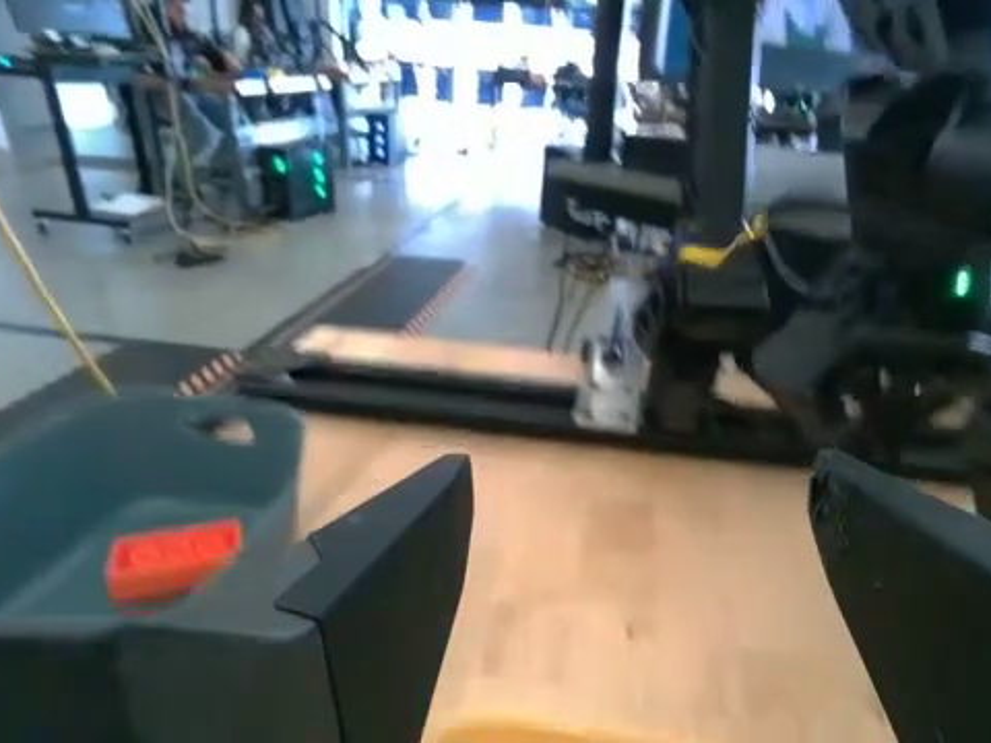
the orange block at x=164, y=560 vertical misalignment, end effector frame	6.3 inches down
the orange block at x=164, y=560 horizontal side vs hand	Left
end effector to the orange block at x=164, y=560 axial	8.2 inches
